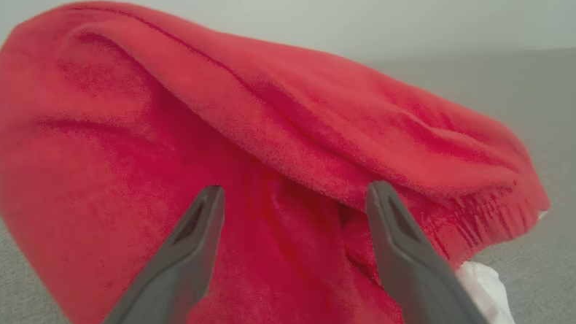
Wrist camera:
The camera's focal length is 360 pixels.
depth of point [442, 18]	63 cm.
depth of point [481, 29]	66 cm.
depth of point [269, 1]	49 cm.
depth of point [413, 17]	61 cm.
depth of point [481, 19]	67 cm.
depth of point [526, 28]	69 cm.
